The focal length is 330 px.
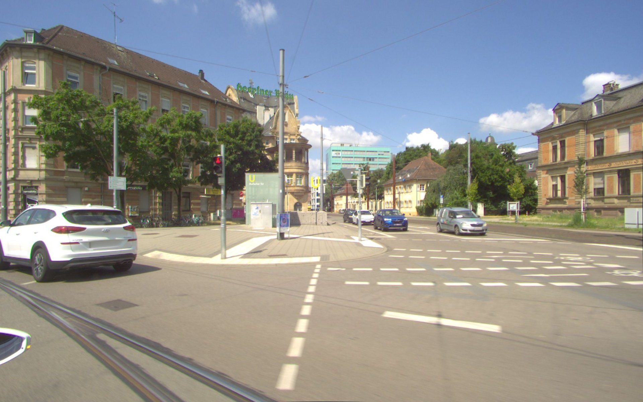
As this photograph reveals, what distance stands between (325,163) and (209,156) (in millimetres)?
18131

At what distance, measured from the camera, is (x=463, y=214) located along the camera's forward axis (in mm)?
20148

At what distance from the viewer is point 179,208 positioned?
33314 mm

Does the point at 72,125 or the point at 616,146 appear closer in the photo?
the point at 72,125

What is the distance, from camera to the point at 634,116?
32594mm

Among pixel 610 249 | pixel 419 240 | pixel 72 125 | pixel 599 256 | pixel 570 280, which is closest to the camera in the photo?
pixel 570 280

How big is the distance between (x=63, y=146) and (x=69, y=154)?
1357 millimetres

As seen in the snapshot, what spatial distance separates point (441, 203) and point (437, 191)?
2.43 meters

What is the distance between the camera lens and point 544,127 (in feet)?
140

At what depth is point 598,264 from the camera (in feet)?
28.8

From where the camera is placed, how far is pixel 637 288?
6.11 m

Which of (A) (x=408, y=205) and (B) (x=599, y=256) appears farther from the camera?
(A) (x=408, y=205)

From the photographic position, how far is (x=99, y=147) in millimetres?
25837

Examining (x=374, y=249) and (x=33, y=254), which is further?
(x=374, y=249)

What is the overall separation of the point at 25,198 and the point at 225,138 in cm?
1836

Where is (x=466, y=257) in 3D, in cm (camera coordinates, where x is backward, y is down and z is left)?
(-1075, 158, -473)

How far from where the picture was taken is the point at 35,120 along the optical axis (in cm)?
2582

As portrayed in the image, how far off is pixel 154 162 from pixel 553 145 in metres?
46.2

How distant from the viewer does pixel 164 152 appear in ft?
109

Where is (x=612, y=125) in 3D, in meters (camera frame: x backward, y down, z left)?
(-34.69, -8.33, -30.67)

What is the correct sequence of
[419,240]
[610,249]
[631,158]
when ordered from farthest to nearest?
[631,158]
[419,240]
[610,249]

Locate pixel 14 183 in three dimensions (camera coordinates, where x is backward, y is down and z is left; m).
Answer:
(-29.65, -2.03, 27.72)

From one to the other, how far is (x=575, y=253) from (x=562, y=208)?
35256 mm
